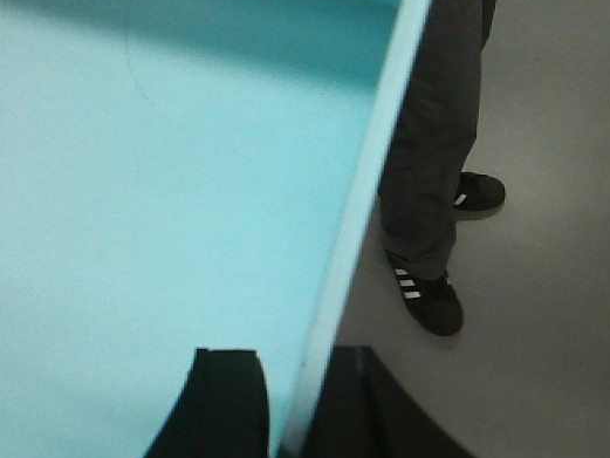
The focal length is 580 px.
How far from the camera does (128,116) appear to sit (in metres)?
0.211

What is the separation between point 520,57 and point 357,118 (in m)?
1.316

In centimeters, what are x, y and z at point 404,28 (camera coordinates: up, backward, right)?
(4.2, -12.3, 2.1)

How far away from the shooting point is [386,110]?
125 millimetres

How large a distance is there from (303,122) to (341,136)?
1.4 centimetres

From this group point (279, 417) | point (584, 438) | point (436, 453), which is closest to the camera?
point (436, 453)

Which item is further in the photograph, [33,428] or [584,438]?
[584,438]

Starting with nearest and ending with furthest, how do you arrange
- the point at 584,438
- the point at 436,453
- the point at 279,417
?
the point at 436,453 → the point at 279,417 → the point at 584,438

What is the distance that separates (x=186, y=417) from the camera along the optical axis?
92 mm

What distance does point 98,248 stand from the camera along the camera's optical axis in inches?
8.17

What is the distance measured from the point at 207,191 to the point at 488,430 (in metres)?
1.104

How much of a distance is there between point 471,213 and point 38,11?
45.91 inches

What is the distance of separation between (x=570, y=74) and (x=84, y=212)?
136.6 cm

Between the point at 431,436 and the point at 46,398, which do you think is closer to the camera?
the point at 431,436

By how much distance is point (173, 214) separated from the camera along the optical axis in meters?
0.207

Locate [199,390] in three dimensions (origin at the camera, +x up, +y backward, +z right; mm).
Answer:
(-28, -99, -18)

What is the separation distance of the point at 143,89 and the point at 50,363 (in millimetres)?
105

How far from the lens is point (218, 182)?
8.14 inches

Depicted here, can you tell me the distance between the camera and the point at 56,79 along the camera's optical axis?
0.216 meters

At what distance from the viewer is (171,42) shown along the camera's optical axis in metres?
0.214

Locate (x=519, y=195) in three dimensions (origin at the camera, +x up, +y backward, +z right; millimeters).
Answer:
(74, -1287, 464)

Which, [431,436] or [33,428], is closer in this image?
[431,436]

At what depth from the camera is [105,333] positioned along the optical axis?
8.11 inches
